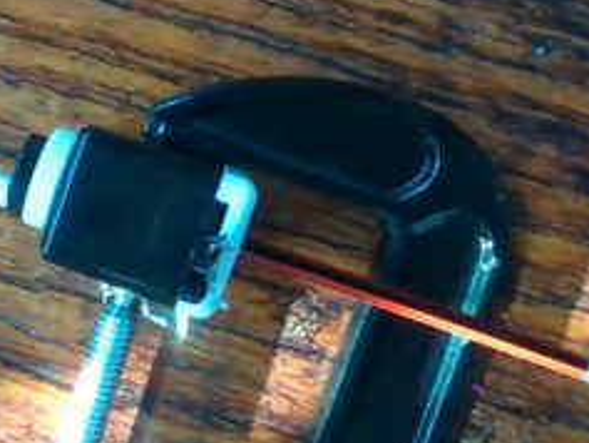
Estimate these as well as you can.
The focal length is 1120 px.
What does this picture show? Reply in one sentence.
A black C-clamp lies on a wood-grain surface with a black box-shaped part with pale ends between its jaws, and a thin reddish rod stretches off to the right.
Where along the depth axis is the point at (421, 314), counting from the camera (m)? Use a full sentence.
From the lens, the point at (421, 314) is about 0.359 meters away.
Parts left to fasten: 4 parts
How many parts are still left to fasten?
4 parts left
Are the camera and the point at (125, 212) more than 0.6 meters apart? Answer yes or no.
no
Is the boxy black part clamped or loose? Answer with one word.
Clamped
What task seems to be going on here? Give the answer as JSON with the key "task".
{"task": "holding a part in place on a wooden surface"}
